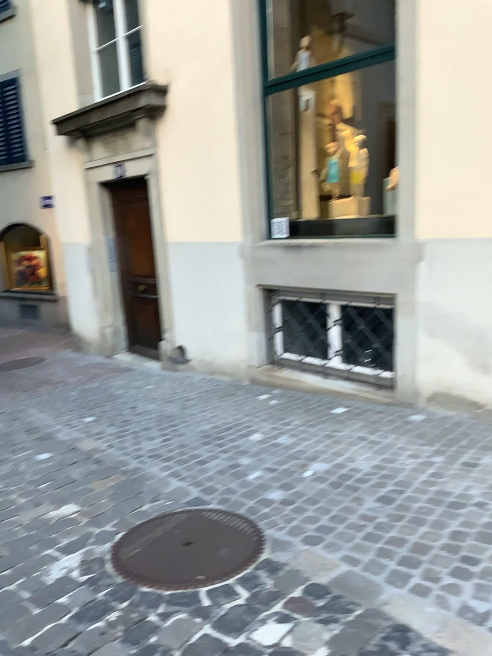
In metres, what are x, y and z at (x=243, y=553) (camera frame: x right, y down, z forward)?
(-0.01, 1.07, 2.52)

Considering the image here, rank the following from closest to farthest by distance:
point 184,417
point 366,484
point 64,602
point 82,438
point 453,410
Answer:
1. point 64,602
2. point 366,484
3. point 453,410
4. point 82,438
5. point 184,417

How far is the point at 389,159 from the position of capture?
3986 millimetres

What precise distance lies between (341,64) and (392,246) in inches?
60.2

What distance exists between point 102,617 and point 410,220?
3051mm

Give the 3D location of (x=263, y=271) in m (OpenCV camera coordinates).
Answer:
(0.17, -0.45, 4.98)

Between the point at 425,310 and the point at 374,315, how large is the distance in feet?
1.61

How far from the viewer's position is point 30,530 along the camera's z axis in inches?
113

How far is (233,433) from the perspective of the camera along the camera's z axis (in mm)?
4117

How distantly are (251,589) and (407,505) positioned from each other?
3.17ft

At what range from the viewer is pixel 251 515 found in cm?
287

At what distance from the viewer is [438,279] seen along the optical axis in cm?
379

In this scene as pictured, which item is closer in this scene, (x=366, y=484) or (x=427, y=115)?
(x=366, y=484)

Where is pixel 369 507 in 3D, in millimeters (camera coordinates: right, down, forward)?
(633, 951, 2783)

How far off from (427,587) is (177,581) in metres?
1.02

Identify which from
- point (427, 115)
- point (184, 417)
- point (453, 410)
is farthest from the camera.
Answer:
point (184, 417)

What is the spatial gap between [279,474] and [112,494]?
100 cm

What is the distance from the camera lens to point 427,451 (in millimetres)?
3355

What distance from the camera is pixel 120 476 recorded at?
11.5 feet

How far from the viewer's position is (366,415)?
416 centimetres

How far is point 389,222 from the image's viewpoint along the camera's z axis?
160 inches

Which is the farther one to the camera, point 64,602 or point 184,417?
point 184,417

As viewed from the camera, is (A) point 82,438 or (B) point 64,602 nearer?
(B) point 64,602
